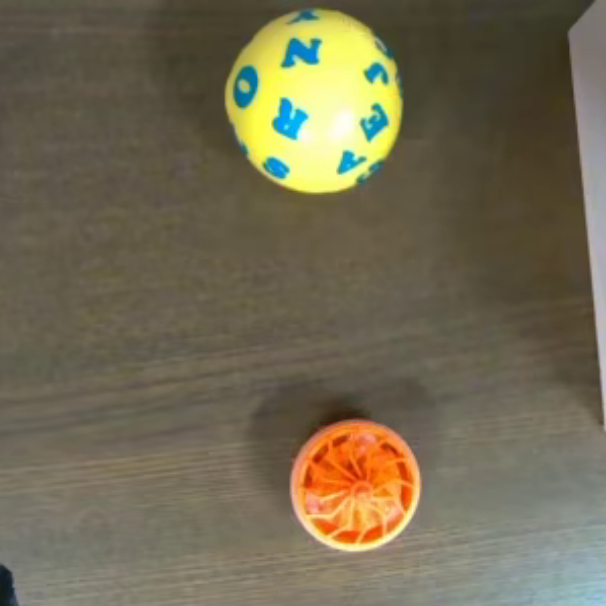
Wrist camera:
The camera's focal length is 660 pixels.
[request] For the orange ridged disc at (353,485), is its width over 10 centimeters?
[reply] nope
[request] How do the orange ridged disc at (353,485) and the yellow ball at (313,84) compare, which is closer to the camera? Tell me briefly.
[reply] The yellow ball, it seems.
